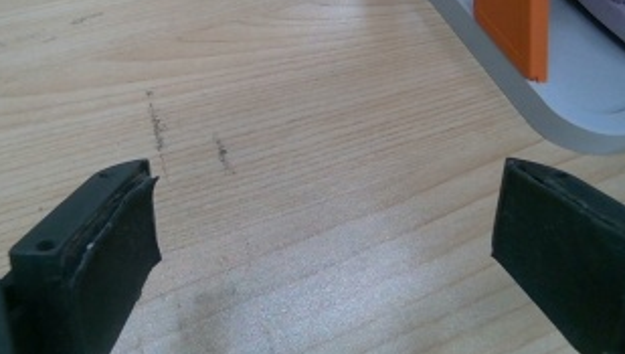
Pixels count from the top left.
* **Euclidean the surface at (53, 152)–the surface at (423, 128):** 0.14 meters
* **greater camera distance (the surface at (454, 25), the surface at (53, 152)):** the surface at (454, 25)
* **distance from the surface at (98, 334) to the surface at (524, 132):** 0.16 meters
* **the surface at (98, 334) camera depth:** 0.07 meters
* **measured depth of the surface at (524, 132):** 0.17 meters
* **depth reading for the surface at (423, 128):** 0.17 meters
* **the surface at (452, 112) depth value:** 0.17 meters
